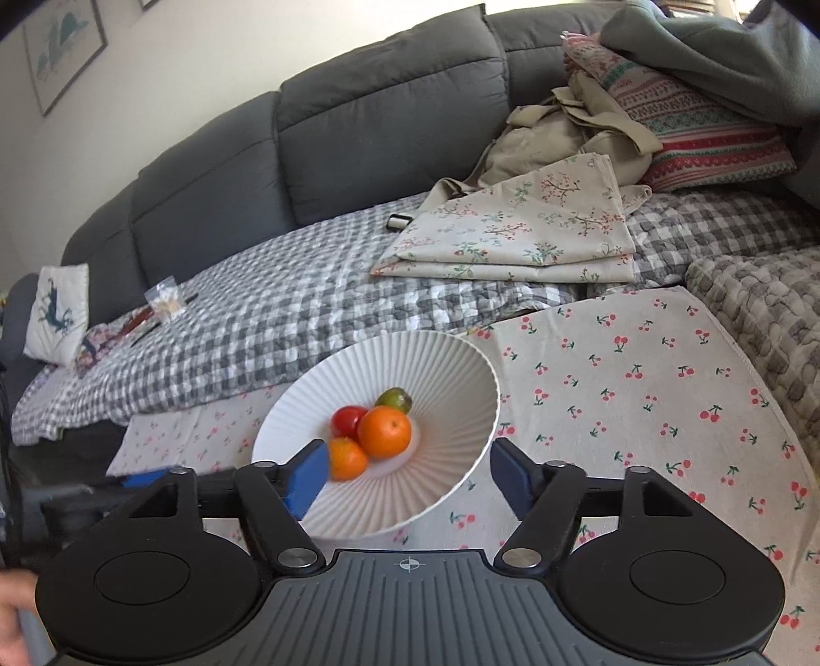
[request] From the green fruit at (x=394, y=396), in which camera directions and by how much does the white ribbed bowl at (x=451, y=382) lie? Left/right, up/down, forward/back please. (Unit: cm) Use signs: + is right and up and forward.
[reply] [4.8, 1.2, -0.5]
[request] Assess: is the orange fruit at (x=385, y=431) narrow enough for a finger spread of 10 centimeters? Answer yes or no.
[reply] yes
